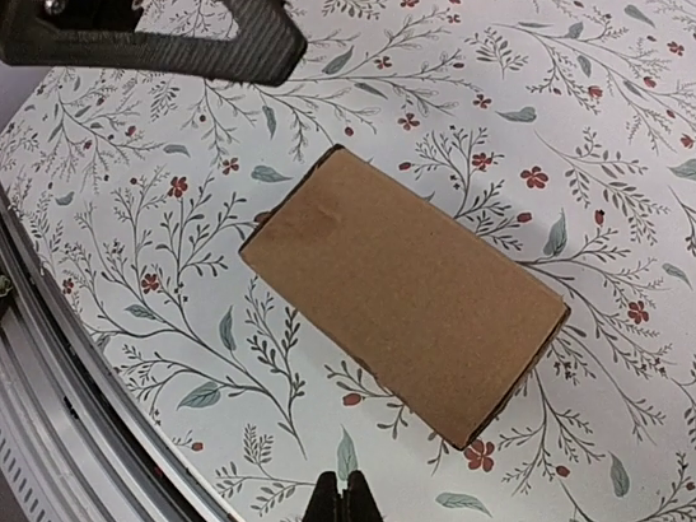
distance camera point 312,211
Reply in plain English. 16.3 centimetres, roughly.
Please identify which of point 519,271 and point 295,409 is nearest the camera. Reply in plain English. That would be point 519,271.
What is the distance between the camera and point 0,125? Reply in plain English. Point 0,125 sits about 45.5 centimetres away.
